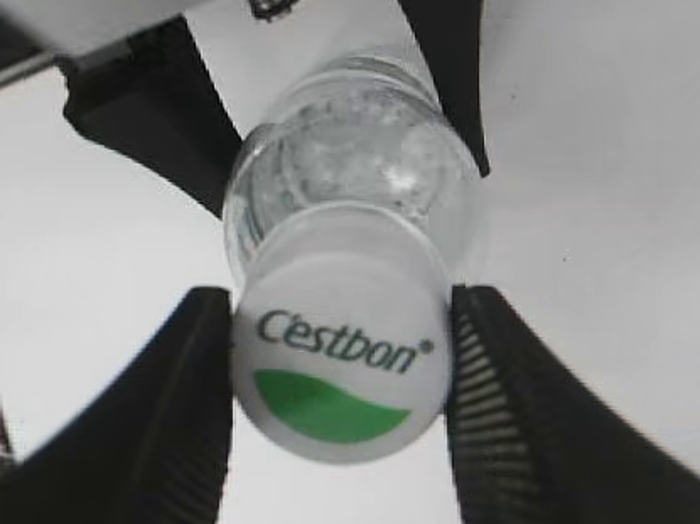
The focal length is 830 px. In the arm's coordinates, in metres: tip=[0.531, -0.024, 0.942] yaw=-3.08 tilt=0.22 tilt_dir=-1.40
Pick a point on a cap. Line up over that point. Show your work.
Cap: pixel (344, 361)
Going straight down, the gripper lands at: (343, 349)
Error right in the picture: about 0.000 m
Error up in the picture: about 0.004 m
Picture right, in the arm's axes = (cos(yaw), sin(yaw)) = (cos(-3.08), sin(-3.08)) = (-0.998, -0.062)
Picture up, in the arm's axes = (-sin(yaw), cos(yaw)) = (0.062, -0.998)
Move = error right * picture right + error up * picture up = 0.000 * (-0.998, -0.062) + 0.004 * (0.062, -0.998) = (0.000, -0.004) m
Target = tip + move = (0.531, -0.024) + (0.000, -0.004) = (0.531, -0.028) m
Distance to move = sqrt(0.000^2 + (-0.004)^2) = 0.004 m
Lined up before the move (within 0.02 m)? 0.004 < 0.02, so yes
